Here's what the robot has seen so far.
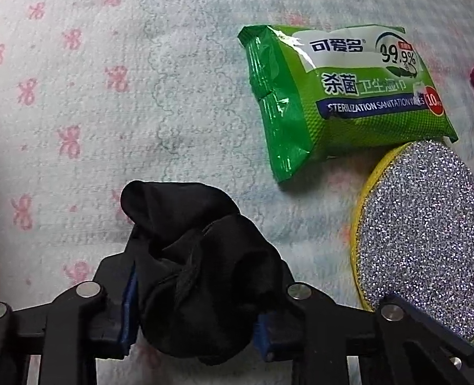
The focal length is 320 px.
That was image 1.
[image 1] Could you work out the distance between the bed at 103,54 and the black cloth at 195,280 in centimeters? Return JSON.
{"value_cm": 11.9}
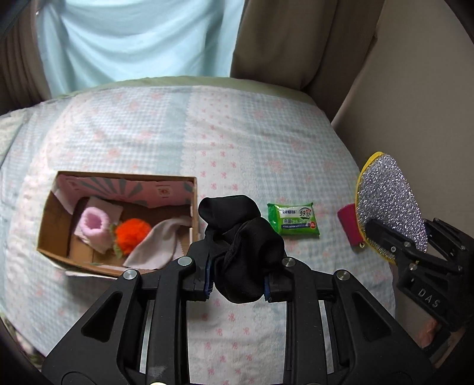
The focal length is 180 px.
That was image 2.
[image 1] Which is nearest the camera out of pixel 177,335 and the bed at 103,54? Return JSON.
{"value": "pixel 177,335"}
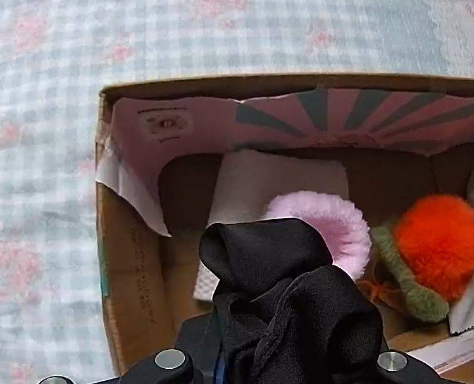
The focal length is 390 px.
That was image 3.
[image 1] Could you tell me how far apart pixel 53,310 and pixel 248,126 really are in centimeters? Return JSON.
{"value_cm": 10.9}
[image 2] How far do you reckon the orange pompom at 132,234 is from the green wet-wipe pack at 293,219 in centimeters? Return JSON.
{"value_cm": 30.8}
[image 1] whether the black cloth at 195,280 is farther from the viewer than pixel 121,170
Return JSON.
{"value": false}
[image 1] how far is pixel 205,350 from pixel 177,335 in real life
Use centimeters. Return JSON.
{"value_cm": 1.0}
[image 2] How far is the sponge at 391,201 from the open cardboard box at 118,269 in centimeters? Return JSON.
{"value_cm": 34.9}
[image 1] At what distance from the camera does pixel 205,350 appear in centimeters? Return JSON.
{"value_cm": 8.9}
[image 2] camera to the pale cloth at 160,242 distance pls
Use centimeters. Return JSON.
{"value_cm": 29.6}
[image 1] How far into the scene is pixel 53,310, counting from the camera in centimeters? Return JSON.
{"value_cm": 6.8}
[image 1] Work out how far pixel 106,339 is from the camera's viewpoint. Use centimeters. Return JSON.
{"value_cm": 6.8}
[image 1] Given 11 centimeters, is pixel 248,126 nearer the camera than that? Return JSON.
{"value": false}
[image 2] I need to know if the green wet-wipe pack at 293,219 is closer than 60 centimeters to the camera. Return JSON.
{"value": true}
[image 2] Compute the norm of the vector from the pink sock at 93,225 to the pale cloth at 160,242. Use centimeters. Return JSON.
{"value_cm": 14.3}
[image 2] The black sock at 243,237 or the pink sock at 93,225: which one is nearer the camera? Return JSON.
{"value": "black sock"}
